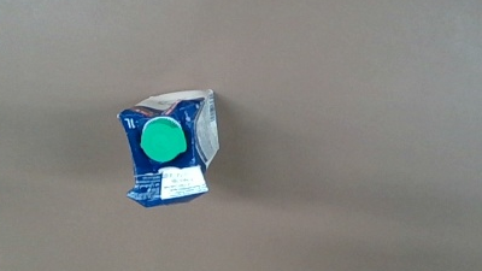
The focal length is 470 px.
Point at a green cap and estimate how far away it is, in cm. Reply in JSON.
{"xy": [164, 140], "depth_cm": 34.9}
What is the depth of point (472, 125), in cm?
54.1
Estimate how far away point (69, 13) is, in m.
0.524
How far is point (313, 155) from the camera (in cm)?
54.9
